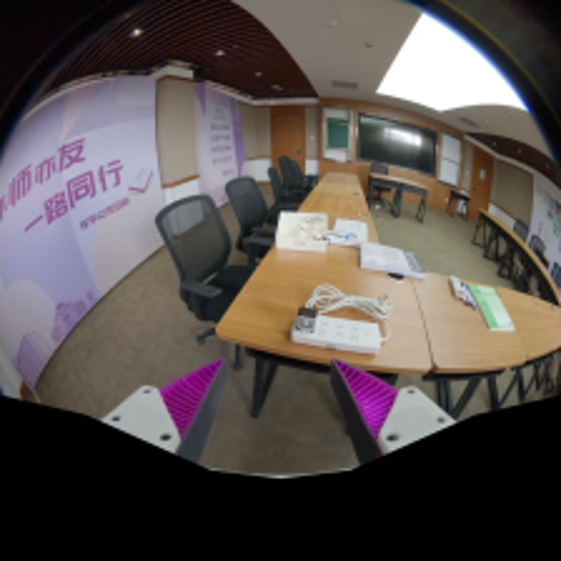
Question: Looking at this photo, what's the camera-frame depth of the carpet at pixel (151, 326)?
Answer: Around 1.51 metres.

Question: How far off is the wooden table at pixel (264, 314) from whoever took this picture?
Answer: Around 0.63 metres.

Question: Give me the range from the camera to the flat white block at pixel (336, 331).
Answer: Around 0.53 metres.

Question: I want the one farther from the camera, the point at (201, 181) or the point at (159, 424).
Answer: The point at (201, 181).

